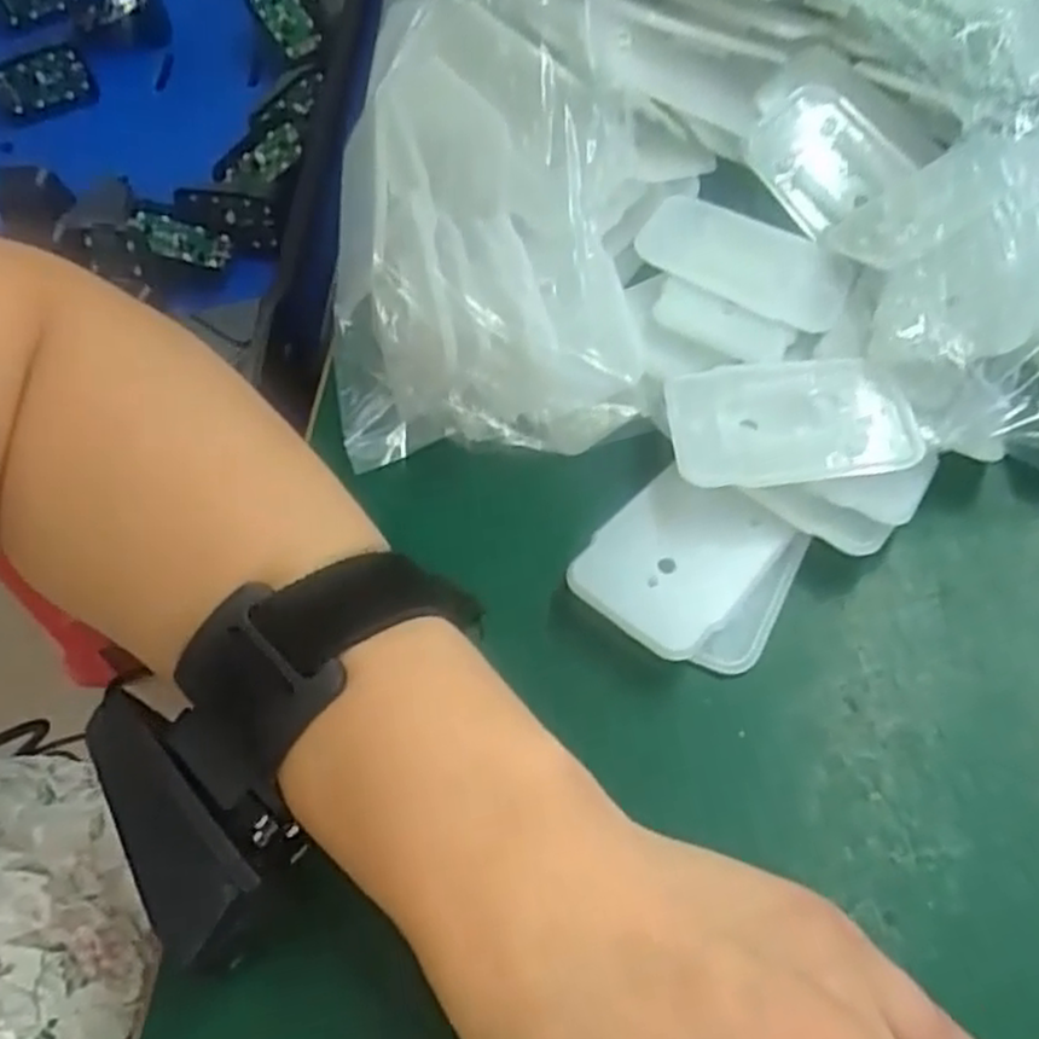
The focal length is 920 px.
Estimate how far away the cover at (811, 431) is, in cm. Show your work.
Edge pixels: (671, 435), (912, 410)
Physical size: about 7.0 cm
Apparent size = sqrt((912 - 671)^2 + (435 - 410)^2) = 242 px
Depth = focal length * physical size / apparent size = 920 * 7.0 / 242 = 26.6 cm
